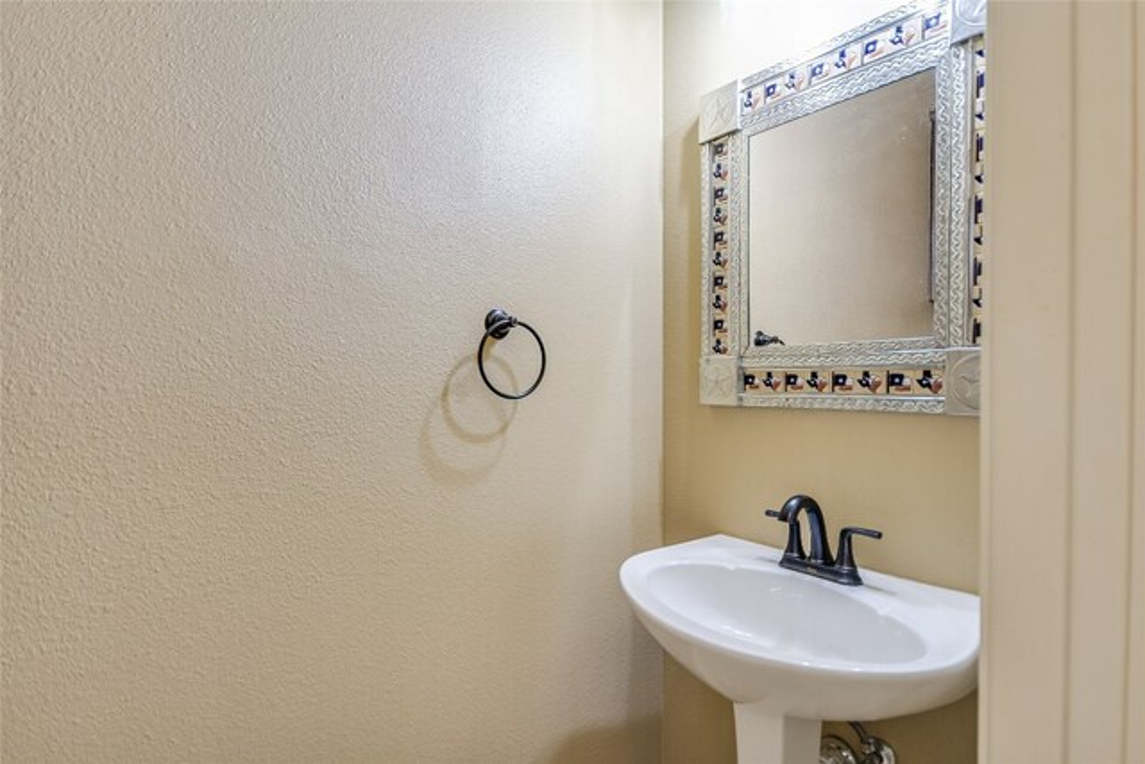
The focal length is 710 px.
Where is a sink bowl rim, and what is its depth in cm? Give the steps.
Pixel: (868, 594)
Edge pixels: (621, 577), (979, 641)
Apparent size = sqrt((979 - 621)^2 + (641 - 577)^2) = 364 px
Actual size: about 50.1 cm
Depth = focal length * actual size / apparent size = 710 * 50.1 / 364 = 97.7 cm
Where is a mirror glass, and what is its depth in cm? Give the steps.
Pixel: (843, 220)
Edge pixels: (814, 342), (879, 88)
Apparent size = sqrt((879 - 814)^2 + (342 - 88)^2) = 262 px
Actual size: about 42.0 cm
Depth = focal length * actual size / apparent size = 710 * 42.0 / 262 = 113.8 cm
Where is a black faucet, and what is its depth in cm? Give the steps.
Pixel: (818, 543)
Edge pixels: (768, 510), (861, 582)
Apparent size = sqrt((861 - 768)^2 + (582 - 510)^2) = 118 px
Actual size: about 18.2 cm
Depth = focal length * actual size / apparent size = 710 * 18.2 / 118 = 109.5 cm
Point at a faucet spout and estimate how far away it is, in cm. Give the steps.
Pixel: (814, 526)
Edge pixels: (793, 496), (829, 564)
Apparent size = sqrt((829 - 793)^2 + (564 - 496)^2) = 77 px
Actual size: about 12.0 cm
Depth = focal length * actual size / apparent size = 710 * 12.0 / 77 = 110.6 cm
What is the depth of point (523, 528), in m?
1.26
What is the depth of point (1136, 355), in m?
0.50
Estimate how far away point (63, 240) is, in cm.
91.5
